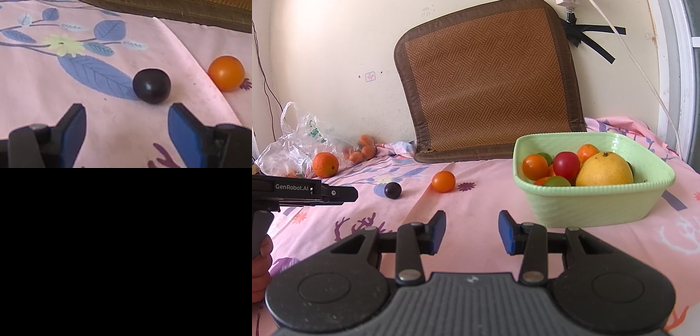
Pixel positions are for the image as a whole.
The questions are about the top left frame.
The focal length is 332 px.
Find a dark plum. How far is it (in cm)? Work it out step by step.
Pixel: (152, 85)
Opposite edges: (132, 86), (171, 86)
Apparent span = 171 - 132 = 39 px
True span ≈ 2.6 cm
Distance from the camera = focal length * true span / apparent span = 332 * 2.6 / 39 = 22.1 cm
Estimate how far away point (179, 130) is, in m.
0.129
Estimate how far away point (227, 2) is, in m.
0.434
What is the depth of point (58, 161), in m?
0.097
